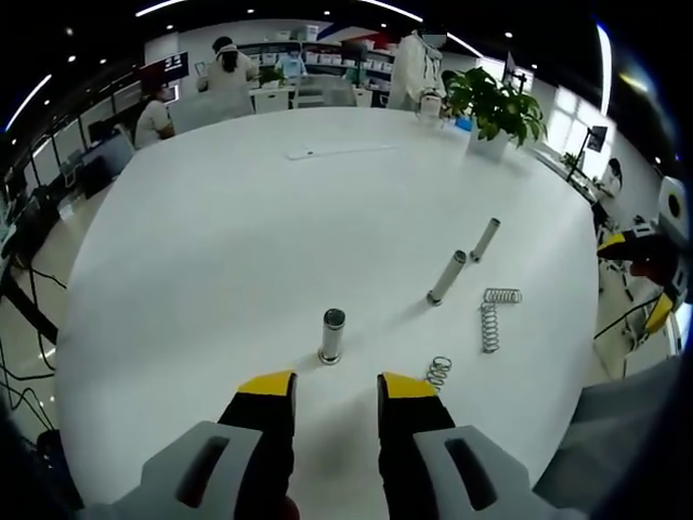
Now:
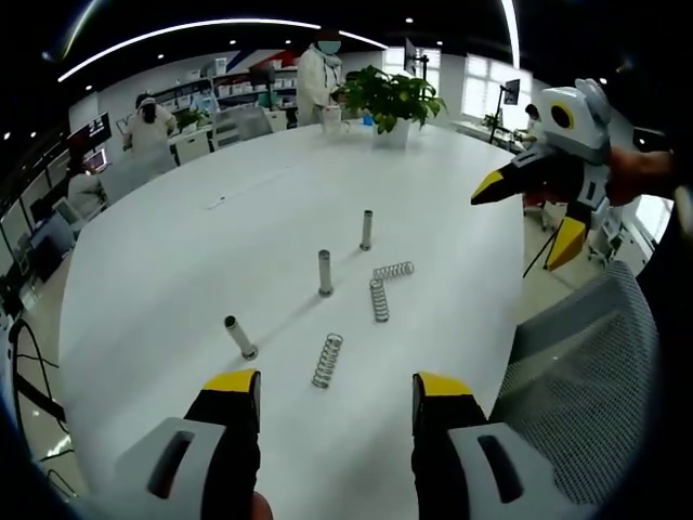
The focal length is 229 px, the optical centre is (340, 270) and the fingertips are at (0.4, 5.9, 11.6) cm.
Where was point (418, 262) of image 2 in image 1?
[525, 292]
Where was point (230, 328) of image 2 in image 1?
[334, 327]
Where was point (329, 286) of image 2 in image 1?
[442, 295]
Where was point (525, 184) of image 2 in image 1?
[634, 254]
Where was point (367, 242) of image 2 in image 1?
[480, 253]
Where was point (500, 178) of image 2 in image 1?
[622, 240]
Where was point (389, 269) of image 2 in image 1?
[501, 292]
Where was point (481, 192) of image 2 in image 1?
[607, 246]
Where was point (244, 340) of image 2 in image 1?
[335, 341]
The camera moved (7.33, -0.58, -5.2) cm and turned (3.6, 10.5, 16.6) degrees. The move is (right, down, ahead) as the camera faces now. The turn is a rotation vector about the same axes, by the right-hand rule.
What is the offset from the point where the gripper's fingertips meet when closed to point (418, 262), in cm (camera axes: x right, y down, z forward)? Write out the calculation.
Same point in image 1: (525, 292)
Lens distortion: too large to triangulate
Estimated depth ≈ 30.5 cm
Right of the camera ≈ 10.8 cm
Down from the camera ≈ -1.1 cm
From the fingertips = (right, down, depth) - fingertips = (10.8, -1.1, 30.5) - (0.4, 5.9, 11.6) = (10.4, -7.0, 18.9) cm
Would closing now pinch that exact spot? no
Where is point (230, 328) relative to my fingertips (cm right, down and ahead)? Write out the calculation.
Same point in image 1: (334, 327)
Lens distortion: too large to triangulate
Estimated depth ≈ 16.4 cm
Right of the camera ≈ -8.8 cm
Down from the camera ≈ 4.7 cm
From the fingertips = (right, down, depth) - fingertips = (-8.8, 4.7, 16.4) - (0.4, 5.9, 11.6) = (-9.2, -1.2, 4.8) cm
Would closing now pinch that exact spot? no
